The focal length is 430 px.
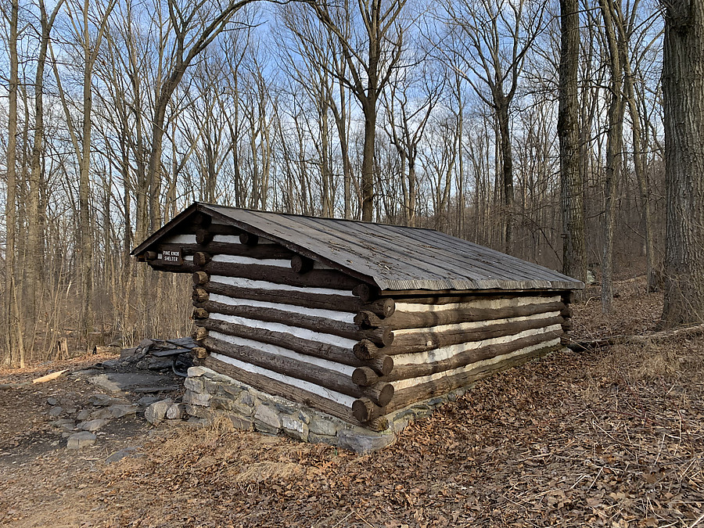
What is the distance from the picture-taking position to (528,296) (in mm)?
8250

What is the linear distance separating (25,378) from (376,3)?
54.7 feet

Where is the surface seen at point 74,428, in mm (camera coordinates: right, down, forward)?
(-4870, 2885, 7531)

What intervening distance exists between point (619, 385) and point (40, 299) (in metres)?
15.1

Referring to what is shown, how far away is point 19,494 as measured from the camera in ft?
17.6

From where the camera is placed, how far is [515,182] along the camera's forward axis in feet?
105

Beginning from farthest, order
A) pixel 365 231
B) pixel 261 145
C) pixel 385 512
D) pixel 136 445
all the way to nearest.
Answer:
1. pixel 261 145
2. pixel 365 231
3. pixel 136 445
4. pixel 385 512

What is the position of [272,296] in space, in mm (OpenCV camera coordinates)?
(-1239, 513, 6695)

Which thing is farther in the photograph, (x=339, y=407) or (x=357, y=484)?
(x=339, y=407)

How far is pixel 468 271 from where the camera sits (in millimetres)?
6656

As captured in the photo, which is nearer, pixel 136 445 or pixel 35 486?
pixel 35 486

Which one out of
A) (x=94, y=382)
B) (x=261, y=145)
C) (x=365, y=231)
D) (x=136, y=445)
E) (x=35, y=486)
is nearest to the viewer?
(x=35, y=486)

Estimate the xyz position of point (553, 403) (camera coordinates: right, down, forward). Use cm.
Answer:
(277, 191, 589)

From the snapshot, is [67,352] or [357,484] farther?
[67,352]

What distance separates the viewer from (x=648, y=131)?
1938 cm

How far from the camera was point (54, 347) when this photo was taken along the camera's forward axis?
13.3 meters

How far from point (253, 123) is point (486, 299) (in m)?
23.3

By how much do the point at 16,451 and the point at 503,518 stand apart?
7.33 meters

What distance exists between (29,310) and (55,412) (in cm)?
646

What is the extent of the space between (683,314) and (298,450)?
689 cm

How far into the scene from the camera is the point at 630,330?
876cm

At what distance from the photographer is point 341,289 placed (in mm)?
5621

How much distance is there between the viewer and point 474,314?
6.84m
